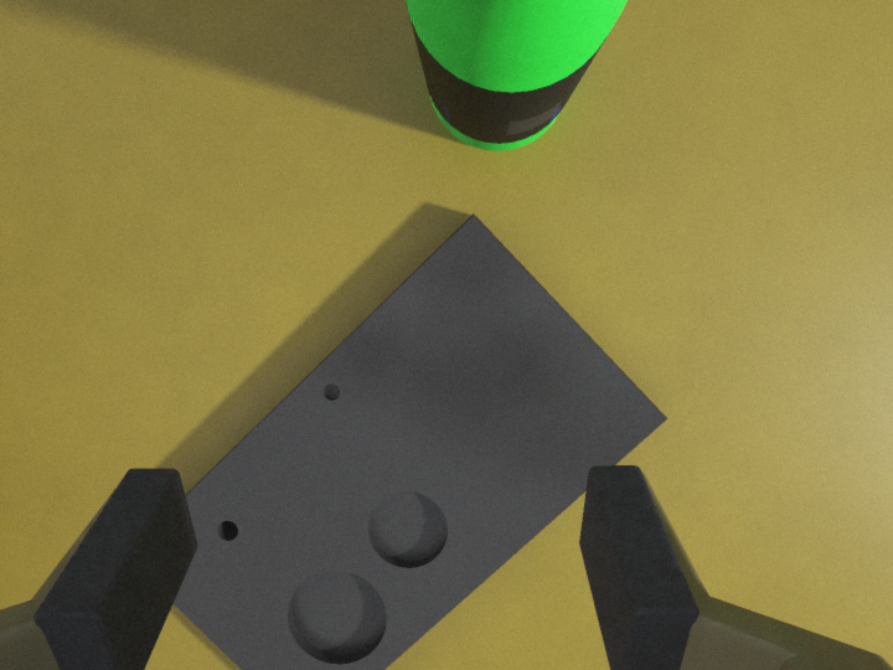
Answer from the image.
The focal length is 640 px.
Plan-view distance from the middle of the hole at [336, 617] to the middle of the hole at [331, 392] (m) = 0.08
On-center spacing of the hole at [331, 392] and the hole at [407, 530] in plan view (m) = 0.06
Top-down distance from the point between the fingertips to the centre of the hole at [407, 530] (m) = 0.05
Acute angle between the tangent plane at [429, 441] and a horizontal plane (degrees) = 0
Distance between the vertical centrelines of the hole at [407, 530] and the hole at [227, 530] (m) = 0.06
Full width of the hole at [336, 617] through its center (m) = 0.04
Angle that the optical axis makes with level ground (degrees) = 83
